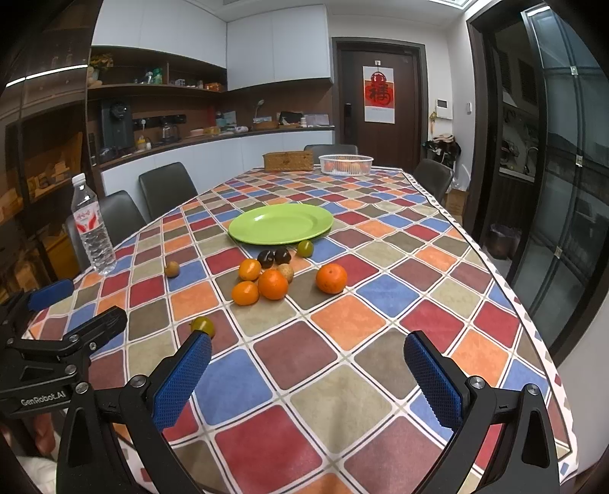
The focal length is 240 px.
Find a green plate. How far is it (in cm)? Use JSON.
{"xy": [278, 224], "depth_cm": 50.8}
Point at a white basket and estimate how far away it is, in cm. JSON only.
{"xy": [343, 165], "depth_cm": 95.0}
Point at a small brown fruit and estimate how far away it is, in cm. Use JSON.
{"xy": [286, 269], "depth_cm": 32.2}
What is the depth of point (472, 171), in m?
1.531
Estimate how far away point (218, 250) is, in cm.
42.7
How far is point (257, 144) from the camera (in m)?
2.039
